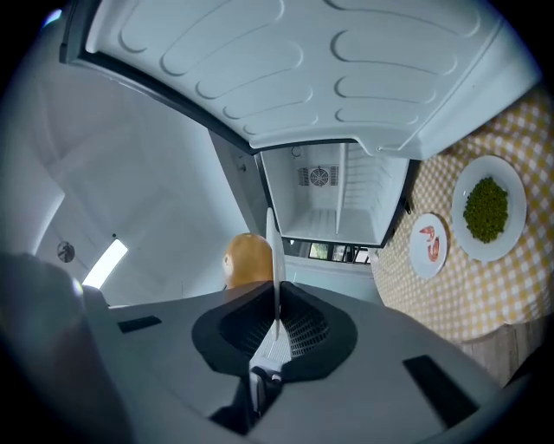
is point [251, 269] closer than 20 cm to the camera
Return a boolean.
true

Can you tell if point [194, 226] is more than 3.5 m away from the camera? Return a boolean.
false

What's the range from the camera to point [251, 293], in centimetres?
8.2

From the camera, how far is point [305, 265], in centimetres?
178.9

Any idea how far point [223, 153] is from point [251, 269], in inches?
62.6

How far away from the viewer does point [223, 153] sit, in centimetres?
135.8

